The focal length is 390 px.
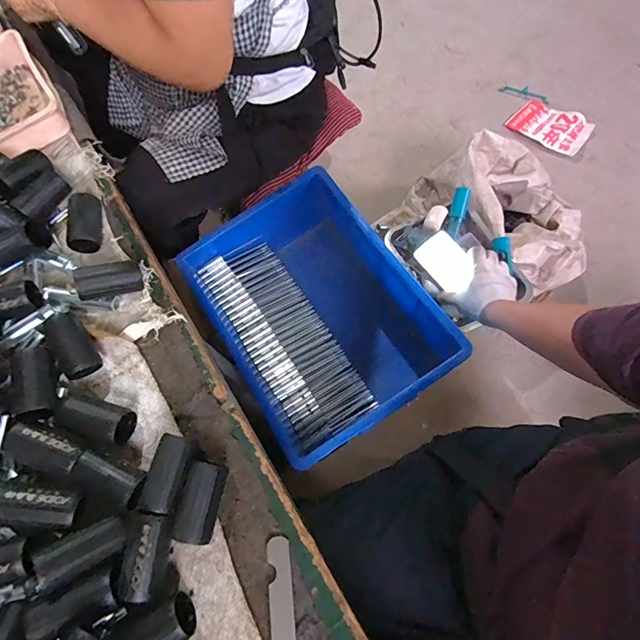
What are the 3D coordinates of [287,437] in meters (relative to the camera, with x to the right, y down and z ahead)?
(-0.047, 0.171, 0.562)

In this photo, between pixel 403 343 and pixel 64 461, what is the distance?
0.524 metres

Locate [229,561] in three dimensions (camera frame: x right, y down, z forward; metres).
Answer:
(-0.077, 0.207, 0.332)

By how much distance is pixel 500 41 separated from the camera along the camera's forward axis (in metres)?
1.437

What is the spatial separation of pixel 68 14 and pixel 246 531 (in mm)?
678

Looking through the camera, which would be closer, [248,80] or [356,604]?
[356,604]

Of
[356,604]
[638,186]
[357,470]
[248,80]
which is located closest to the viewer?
[356,604]

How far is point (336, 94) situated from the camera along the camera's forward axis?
33.49 inches

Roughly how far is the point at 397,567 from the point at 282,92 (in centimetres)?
78.0

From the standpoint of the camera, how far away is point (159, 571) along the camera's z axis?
1.062ft

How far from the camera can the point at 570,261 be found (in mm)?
832

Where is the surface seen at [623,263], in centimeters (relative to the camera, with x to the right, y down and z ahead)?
(82.7, -15.5, 105.5)

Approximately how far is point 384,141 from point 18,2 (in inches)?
38.30

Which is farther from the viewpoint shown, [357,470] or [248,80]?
[357,470]

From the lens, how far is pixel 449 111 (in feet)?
4.210

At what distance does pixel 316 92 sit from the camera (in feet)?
2.531

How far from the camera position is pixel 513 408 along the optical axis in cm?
92.2

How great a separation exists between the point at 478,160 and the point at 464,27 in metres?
0.924

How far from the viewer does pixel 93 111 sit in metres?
0.825

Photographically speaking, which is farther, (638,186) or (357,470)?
(638,186)

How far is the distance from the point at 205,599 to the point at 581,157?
1.437m

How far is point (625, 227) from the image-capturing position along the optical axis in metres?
1.090

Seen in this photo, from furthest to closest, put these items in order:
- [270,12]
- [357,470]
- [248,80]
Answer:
[357,470], [248,80], [270,12]
